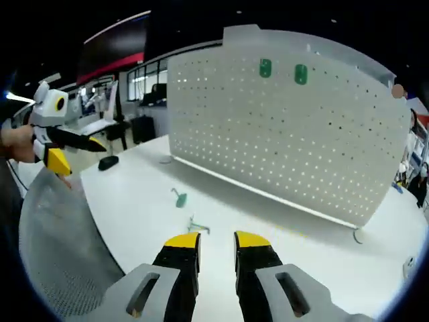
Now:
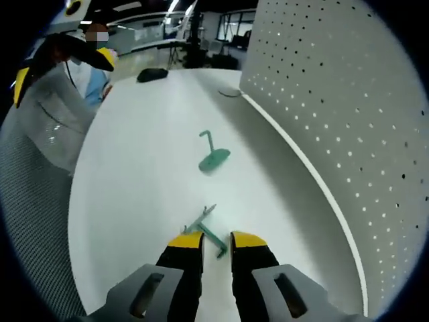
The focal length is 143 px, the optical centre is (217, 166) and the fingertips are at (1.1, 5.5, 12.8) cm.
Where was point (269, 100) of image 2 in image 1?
[194, 157]
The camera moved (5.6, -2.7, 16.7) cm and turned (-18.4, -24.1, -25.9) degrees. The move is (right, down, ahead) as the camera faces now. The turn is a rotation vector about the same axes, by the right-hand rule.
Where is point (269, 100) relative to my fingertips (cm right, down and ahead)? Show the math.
Match in image 1: (194, 157)
Lens distortion: too large to triangulate
Estimated depth ≈ 24.6 cm
Right of the camera ≈ 10.3 cm
Down from the camera ≈ -13.0 cm
Offset = (right, down, depth) - fingertips = (10.3, -13.0, 24.6) - (1.1, 5.5, 12.8) = (9.2, -18.5, 11.8) cm
Would closing now pinch that exact spot? no
